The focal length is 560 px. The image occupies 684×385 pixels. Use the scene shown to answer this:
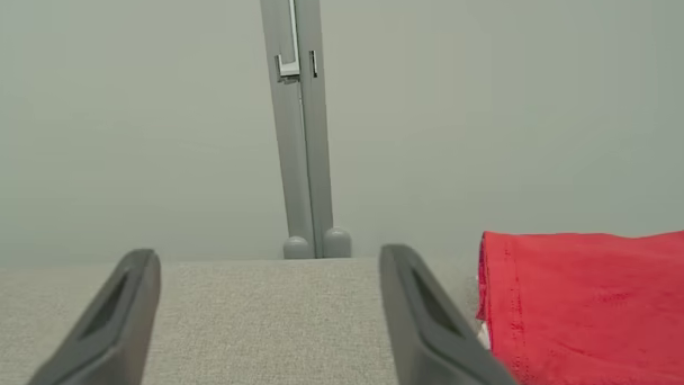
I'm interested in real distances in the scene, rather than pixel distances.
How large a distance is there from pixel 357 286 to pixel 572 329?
18.1 centimetres

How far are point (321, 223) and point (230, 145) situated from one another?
6.84 inches

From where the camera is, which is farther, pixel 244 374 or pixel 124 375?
pixel 244 374

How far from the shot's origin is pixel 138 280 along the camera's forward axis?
0.310ft

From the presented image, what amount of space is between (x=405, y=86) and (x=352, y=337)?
43.2cm

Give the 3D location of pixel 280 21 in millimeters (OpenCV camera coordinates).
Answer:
(-77, -214, 702)

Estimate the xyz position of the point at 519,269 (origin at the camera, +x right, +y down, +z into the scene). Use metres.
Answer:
(0.105, 0.047, 0.352)

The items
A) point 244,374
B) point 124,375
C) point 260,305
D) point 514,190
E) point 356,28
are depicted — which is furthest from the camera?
point 514,190

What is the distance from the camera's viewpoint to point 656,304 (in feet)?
1.03

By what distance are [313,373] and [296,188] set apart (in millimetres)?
457

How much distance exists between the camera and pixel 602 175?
2.555 ft

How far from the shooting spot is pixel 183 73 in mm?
725

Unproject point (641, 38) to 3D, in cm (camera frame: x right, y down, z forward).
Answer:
(34.7, -17.9, 71.3)

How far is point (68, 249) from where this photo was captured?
0.82m

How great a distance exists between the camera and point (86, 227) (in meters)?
0.81

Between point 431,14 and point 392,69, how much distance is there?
78 mm

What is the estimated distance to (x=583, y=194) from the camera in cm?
79.0

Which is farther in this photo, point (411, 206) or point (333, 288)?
point (411, 206)

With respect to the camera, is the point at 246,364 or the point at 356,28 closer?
the point at 246,364

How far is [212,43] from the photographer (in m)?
0.71

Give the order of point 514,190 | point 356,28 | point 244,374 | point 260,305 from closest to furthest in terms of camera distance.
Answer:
point 244,374, point 260,305, point 356,28, point 514,190

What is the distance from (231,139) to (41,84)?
282mm

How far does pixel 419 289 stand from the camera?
97mm
